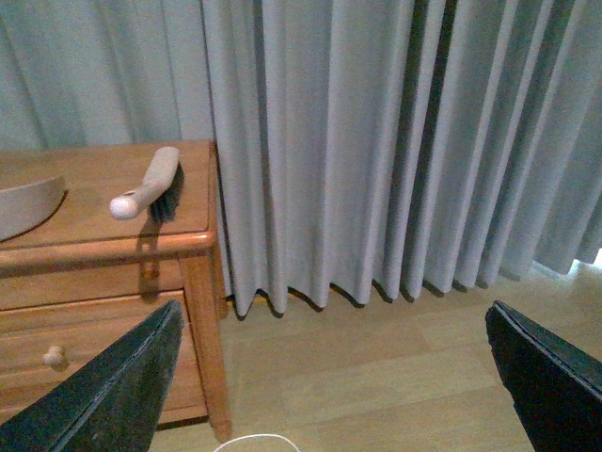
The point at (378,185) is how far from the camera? The range from the camera to the point at (378,185) is 885 mm.
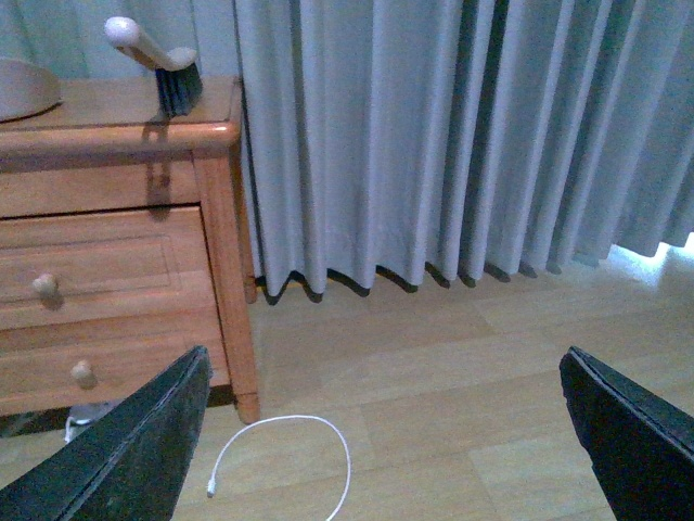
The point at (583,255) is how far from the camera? The range from the camera to the point at (583,255) is 1173 mm.
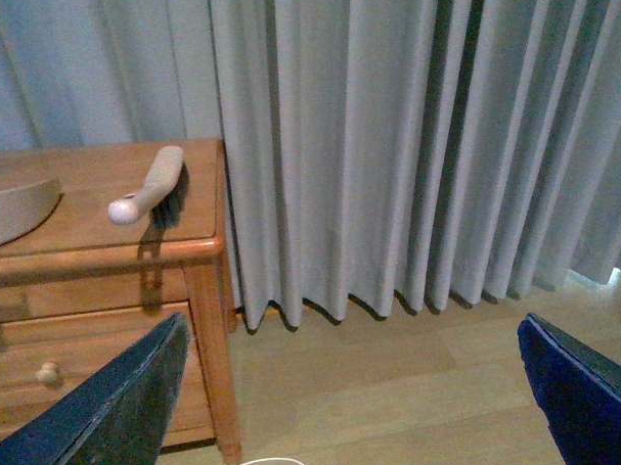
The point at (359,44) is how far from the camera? The range from the camera to the point at (359,44) is 719 mm.
